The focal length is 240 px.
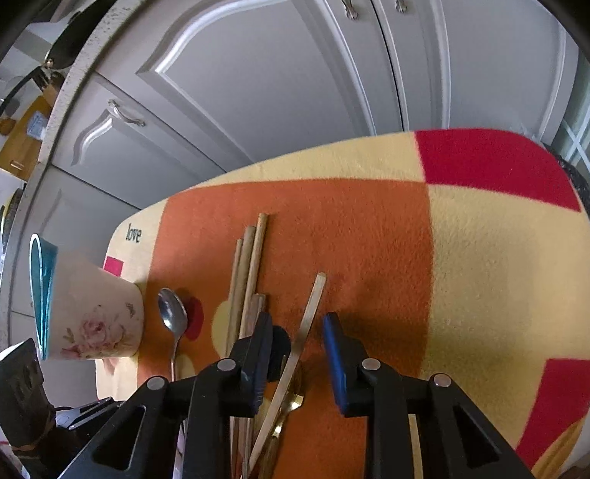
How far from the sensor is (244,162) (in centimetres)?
55.8

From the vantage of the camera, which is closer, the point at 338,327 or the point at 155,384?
the point at 155,384

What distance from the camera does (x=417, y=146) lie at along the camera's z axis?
138 mm

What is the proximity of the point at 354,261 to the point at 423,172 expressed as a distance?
0.241 feet

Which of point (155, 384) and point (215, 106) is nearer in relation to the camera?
point (155, 384)

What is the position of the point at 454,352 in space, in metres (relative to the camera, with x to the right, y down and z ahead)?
(0.083, 0.056, 0.091)

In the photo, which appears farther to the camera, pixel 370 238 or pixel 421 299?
pixel 370 238

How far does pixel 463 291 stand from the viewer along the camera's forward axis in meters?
0.100

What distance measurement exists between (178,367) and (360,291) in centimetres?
16.5

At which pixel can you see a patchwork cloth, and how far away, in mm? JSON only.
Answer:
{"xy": [463, 256], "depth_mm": 105}

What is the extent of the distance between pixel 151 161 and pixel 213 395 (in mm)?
637

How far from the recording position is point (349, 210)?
14.5 centimetres

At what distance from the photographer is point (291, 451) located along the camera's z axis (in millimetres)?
104

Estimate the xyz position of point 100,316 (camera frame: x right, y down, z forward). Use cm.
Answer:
(-18.1, 6.6, 15.6)

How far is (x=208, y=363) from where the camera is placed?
153mm

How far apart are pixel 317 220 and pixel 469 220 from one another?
0.096m

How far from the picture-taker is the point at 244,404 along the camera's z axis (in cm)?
6.1

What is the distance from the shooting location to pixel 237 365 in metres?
0.075
